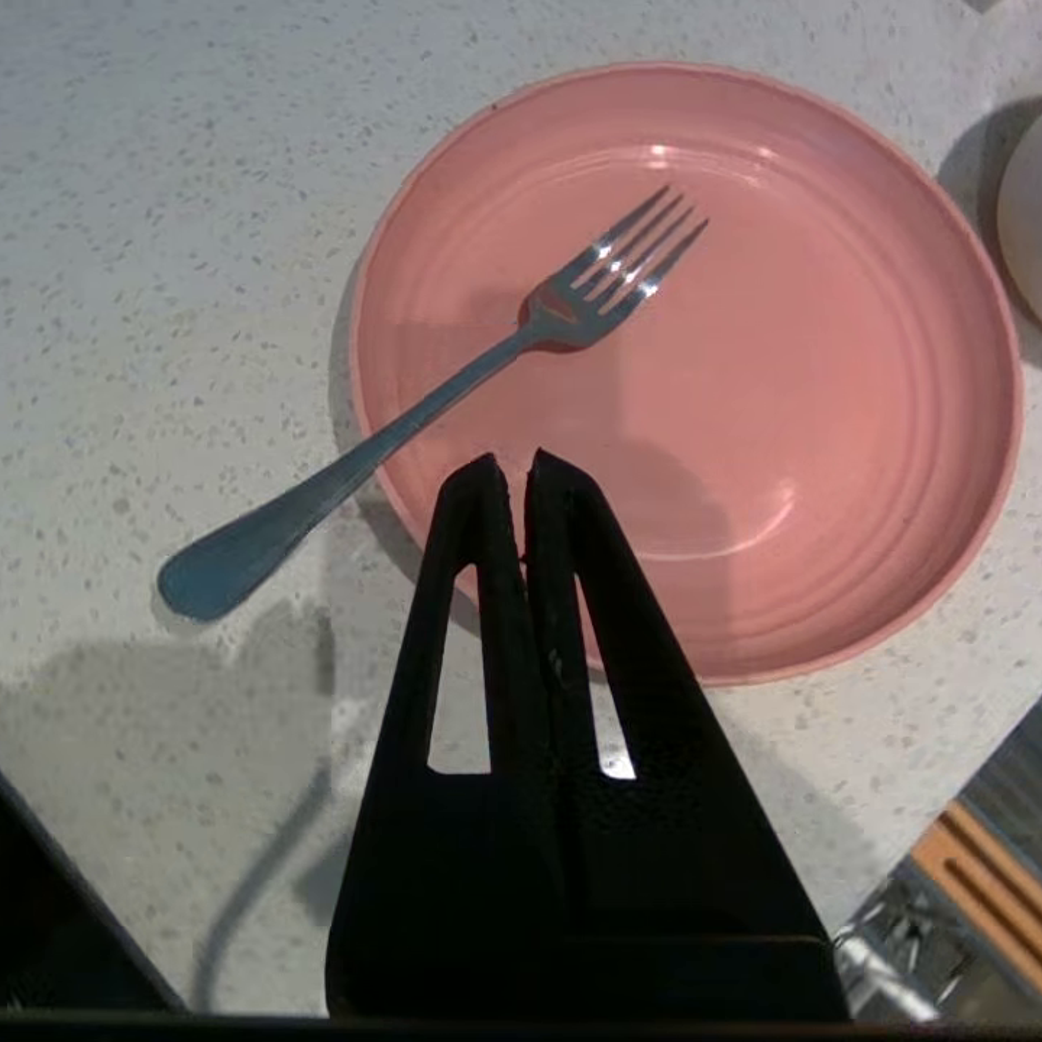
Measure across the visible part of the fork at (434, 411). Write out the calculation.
True span: about 20.4 cm
Opposite edges: (170, 611), (697, 214)
Span in the image = sqrt((697 - 170)^2 + (611 - 214)^2) = 660 px
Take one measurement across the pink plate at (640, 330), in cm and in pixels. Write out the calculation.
True span: about 19.3 cm
Opposite edges: (388, 209), (1000, 504)
Span in the image = sqrt((1000 - 388)^2 + (504 - 209)^2) = 679 px
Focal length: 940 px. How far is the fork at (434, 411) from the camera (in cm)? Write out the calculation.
Depth = focal length * true span / span in the image = 940 * 20.4 / 660 = 29.1 cm
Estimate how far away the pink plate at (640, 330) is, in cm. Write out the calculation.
Depth = focal length * true span / span in the image = 940 * 19.3 / 679 = 26.7 cm
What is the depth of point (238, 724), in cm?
27.0
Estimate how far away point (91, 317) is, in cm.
29.9
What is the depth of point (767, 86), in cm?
29.2
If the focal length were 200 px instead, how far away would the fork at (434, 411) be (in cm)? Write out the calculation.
Depth = focal length * true span / span in the image = 200 * 20.4 / 660 = 6.2 cm
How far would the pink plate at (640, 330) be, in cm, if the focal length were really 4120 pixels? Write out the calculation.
Depth = focal length * true span / span in the image = 4120 * 19.3 / 679 = 117.1 cm
